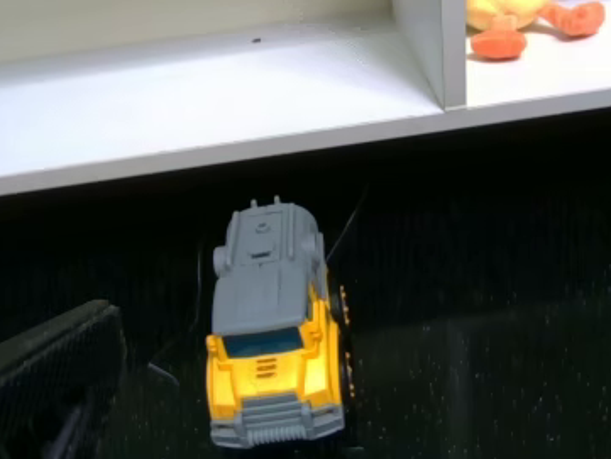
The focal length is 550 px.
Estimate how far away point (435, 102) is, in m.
0.31
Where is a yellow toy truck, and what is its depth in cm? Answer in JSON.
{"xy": [280, 388], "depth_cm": 21.4}
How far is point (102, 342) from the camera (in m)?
0.09
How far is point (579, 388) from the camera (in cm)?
25.4
